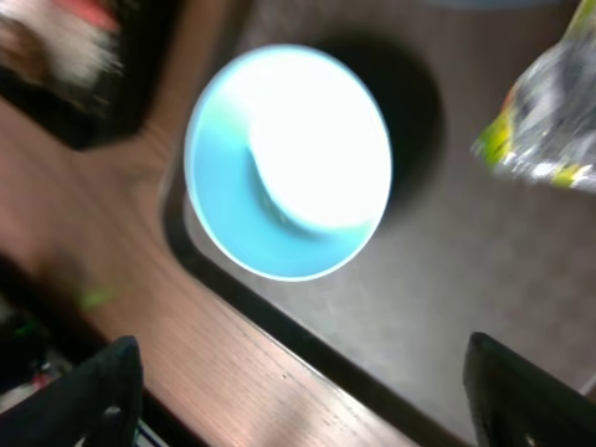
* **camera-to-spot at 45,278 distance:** 403 mm
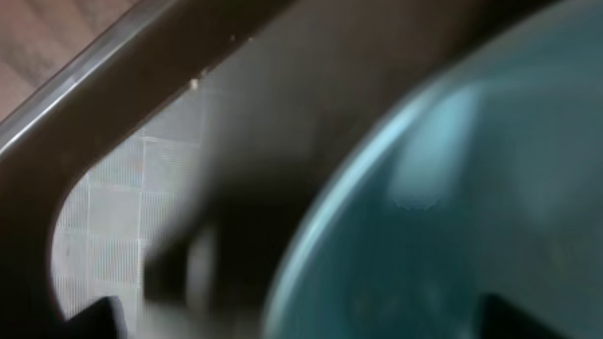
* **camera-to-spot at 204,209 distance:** 102 mm
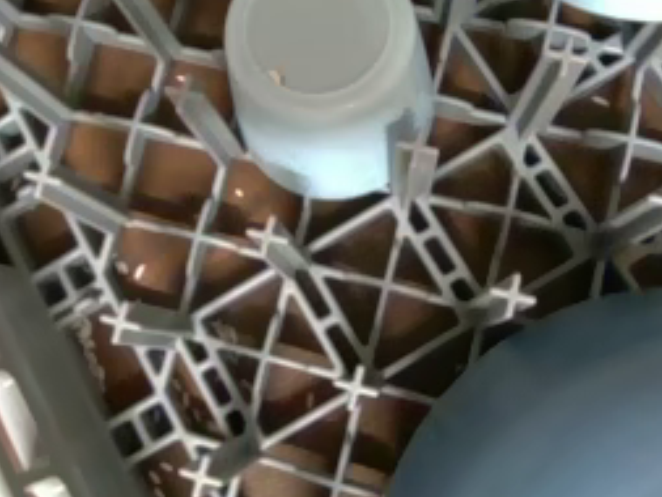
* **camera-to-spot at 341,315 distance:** 328 mm
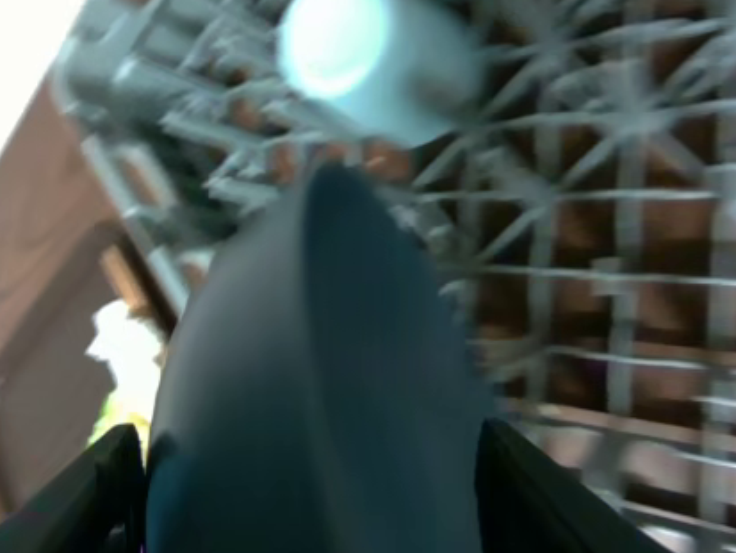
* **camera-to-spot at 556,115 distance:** 291 mm
